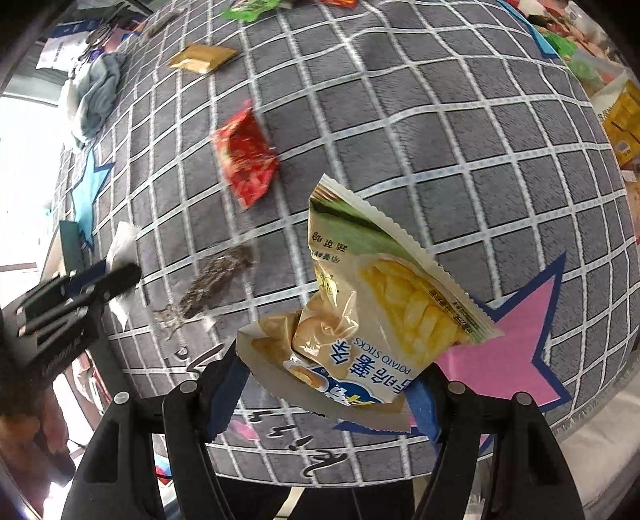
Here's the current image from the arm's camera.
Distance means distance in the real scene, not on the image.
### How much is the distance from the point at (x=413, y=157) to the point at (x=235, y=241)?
about 0.147 m

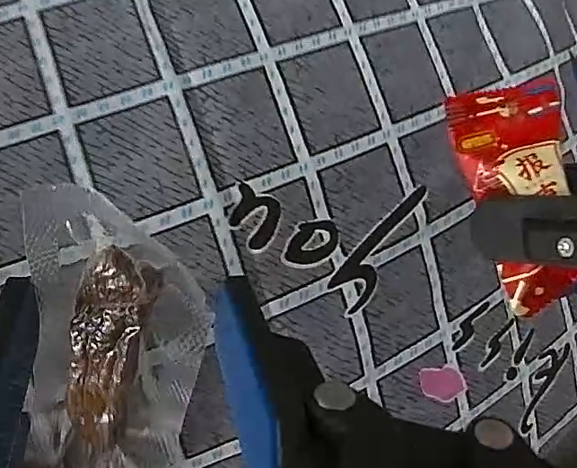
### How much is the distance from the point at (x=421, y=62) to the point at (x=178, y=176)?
about 0.114 m

